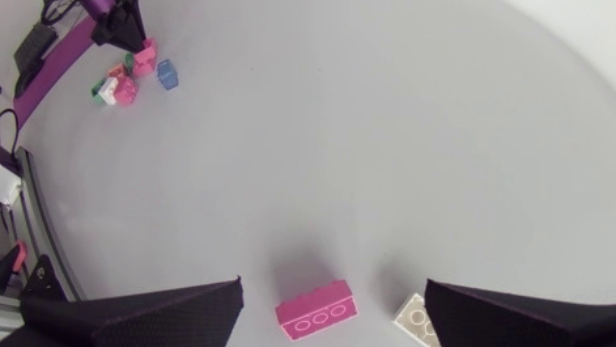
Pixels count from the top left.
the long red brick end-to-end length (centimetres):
6.1
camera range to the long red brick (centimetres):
22.3
